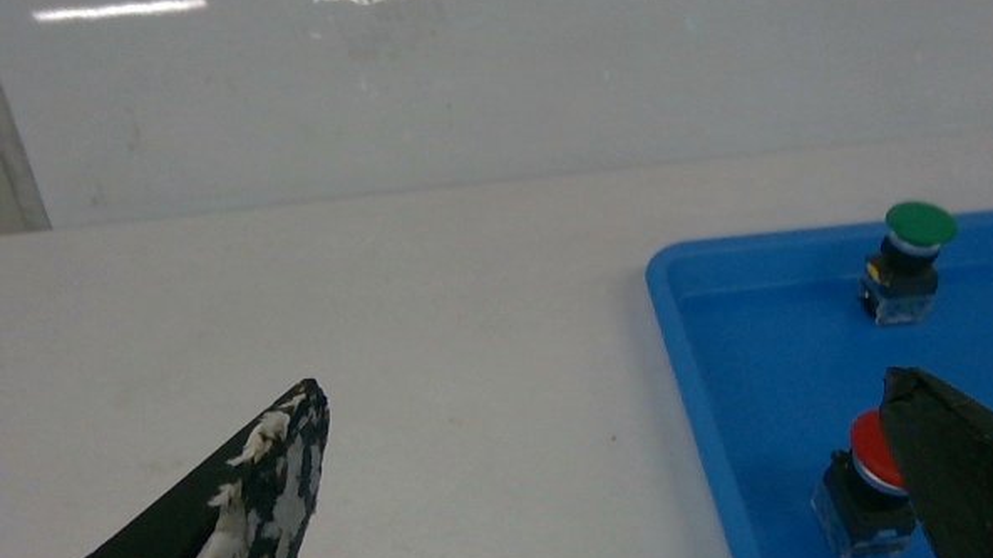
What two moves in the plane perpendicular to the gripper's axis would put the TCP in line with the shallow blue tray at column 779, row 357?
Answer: right 13.4 centimetres; down 19.9 centimetres
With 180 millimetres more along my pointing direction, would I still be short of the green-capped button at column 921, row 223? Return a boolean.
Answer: true
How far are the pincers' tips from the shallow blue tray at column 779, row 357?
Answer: ~34.6 centimetres
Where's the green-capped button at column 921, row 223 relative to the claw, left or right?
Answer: right
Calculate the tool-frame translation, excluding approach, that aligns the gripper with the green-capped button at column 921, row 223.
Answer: right 21.1 centimetres; down 11.7 centimetres
